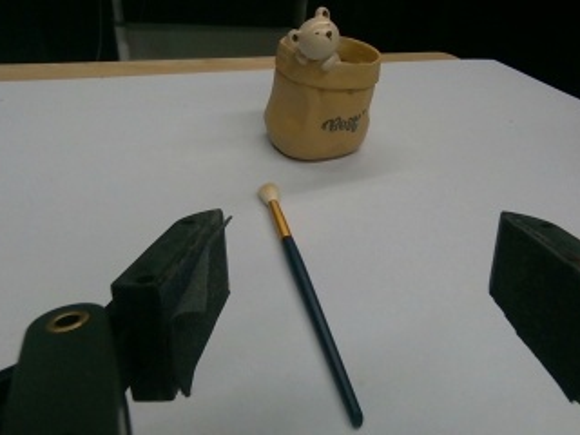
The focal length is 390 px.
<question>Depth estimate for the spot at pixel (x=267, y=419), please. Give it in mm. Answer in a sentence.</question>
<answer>Measured from the camera, the spot at pixel (x=267, y=419) is 153 millimeters away.</answer>
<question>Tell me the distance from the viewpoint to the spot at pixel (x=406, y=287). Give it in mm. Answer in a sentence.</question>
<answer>From where the picture was taken, the spot at pixel (x=406, y=287) is about 217 millimeters away.</answer>
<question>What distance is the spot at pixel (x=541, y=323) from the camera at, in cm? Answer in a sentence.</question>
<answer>The camera is separated from the spot at pixel (x=541, y=323) by 7.8 centimeters.</answer>
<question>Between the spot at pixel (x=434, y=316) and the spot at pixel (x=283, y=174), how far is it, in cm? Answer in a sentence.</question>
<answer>The 3D distance between the spot at pixel (x=283, y=174) and the spot at pixel (x=434, y=316) comes to 14.7 centimeters.</answer>
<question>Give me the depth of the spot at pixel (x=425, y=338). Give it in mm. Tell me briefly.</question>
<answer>The spot at pixel (x=425, y=338) sits 191 millimeters from the camera.</answer>
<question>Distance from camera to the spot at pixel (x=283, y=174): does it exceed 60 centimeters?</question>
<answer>no</answer>
